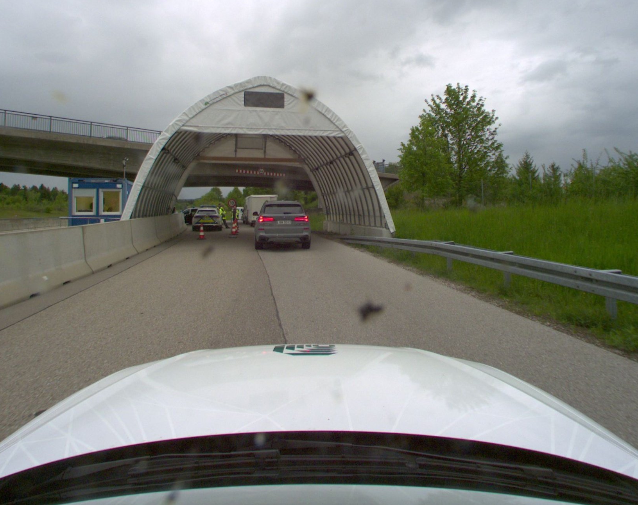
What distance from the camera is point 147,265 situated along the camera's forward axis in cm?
994

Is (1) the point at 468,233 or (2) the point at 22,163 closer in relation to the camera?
(1) the point at 468,233

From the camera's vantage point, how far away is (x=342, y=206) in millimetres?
22196

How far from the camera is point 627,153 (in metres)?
13.4

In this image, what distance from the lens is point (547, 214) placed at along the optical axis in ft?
33.7

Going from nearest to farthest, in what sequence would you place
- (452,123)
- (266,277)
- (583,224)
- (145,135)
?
(266,277), (583,224), (145,135), (452,123)

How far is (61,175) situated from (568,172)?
40385 millimetres

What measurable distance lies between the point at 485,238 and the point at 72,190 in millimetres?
16864

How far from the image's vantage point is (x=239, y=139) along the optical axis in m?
23.9

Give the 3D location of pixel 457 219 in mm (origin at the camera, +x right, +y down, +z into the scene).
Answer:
(5087, -1238, 14285)

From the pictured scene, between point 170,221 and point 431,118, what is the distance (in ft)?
71.2

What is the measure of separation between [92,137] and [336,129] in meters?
20.7

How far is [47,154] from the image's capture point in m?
25.9

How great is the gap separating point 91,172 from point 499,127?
114 feet

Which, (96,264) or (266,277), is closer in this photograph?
(266,277)

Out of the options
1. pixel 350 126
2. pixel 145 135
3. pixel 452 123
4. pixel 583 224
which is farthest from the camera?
pixel 452 123

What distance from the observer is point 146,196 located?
16284mm

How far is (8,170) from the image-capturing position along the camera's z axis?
1269 inches

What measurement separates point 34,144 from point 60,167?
5.86 m

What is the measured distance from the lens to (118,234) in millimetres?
11116

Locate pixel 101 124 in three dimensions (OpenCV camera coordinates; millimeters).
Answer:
(-16116, -9264, 26161)

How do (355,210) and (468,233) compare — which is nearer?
(468,233)

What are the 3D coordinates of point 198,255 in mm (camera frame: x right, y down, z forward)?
(-3835, 63, 11908)
